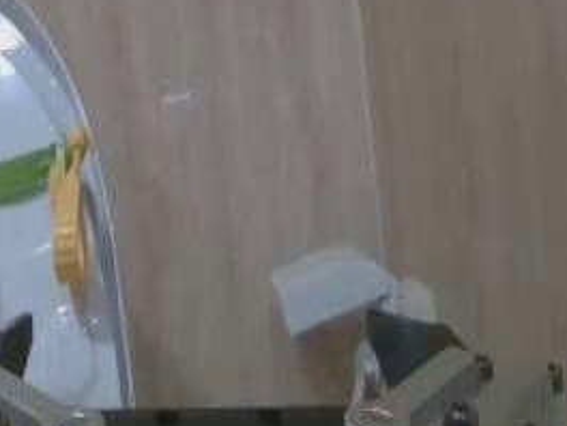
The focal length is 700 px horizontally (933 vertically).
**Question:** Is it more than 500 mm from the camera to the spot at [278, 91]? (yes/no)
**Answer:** Yes.

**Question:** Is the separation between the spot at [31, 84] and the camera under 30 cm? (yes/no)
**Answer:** No.

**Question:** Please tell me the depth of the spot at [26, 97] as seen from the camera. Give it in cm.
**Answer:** 52.7 cm.

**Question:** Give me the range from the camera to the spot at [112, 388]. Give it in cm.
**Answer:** 48.2 cm.

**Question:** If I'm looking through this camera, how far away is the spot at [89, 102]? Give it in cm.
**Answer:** 83.1 cm.

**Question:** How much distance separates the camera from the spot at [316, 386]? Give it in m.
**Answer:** 0.873 m.

